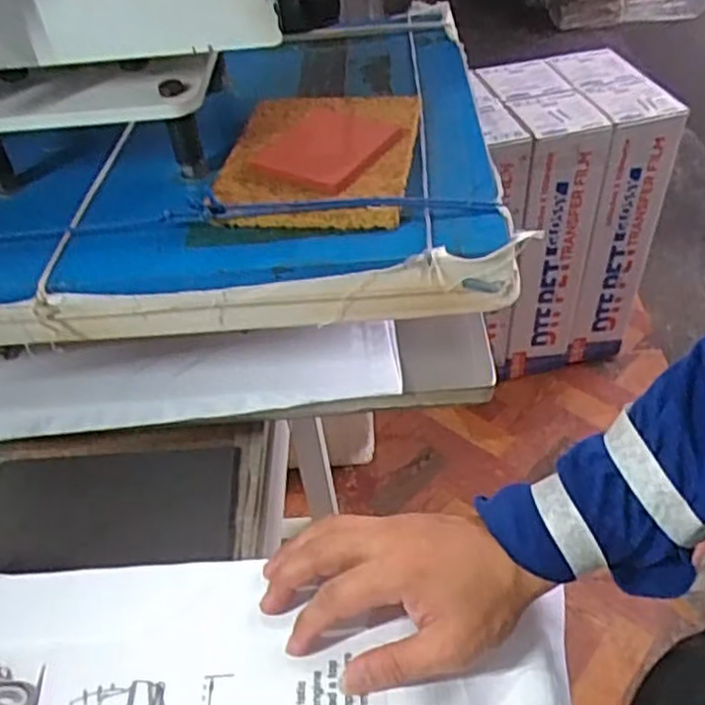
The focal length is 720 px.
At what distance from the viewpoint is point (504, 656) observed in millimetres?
416

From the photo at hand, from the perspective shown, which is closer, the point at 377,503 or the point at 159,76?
the point at 159,76

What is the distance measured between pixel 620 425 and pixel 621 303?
1.445 m

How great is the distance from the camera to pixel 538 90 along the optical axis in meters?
1.492

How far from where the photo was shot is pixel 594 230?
156.0 cm

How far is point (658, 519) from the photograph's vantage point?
0.378 m

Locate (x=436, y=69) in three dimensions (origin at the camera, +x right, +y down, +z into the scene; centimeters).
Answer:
(8.0, -26.8, 68.2)

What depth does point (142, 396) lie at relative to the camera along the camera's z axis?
59.4 cm

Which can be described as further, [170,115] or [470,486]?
[470,486]

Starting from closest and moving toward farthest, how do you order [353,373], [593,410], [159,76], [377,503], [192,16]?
[192,16] < [159,76] < [353,373] < [377,503] < [593,410]

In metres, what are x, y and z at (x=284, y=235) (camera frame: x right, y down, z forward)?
(-0.048, -0.082, 0.507)

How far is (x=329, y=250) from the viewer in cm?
48.6

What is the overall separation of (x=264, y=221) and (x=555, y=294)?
4.164ft

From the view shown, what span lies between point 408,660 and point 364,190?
12.28 inches

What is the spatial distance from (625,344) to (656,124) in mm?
655

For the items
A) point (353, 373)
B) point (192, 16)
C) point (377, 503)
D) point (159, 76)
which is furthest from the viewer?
point (377, 503)

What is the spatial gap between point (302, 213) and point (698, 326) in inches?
70.89

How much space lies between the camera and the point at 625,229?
1579mm

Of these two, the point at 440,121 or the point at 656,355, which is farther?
the point at 656,355

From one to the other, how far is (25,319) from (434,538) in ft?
1.046

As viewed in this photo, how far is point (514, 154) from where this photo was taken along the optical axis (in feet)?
4.481

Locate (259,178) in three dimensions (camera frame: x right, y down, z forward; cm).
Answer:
(-6.9, -12.9, 53.2)

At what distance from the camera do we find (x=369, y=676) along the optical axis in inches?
15.28
